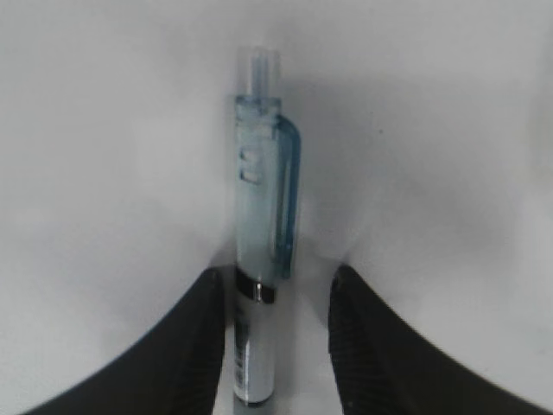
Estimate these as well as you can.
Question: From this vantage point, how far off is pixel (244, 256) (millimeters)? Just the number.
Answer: 107

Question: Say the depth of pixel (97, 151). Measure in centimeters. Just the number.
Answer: 10.8

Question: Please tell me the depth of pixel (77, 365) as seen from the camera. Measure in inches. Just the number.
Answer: 5.1

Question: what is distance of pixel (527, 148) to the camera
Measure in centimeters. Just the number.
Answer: 10.7

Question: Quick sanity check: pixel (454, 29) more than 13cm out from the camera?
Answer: no

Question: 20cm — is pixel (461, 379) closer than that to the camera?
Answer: yes

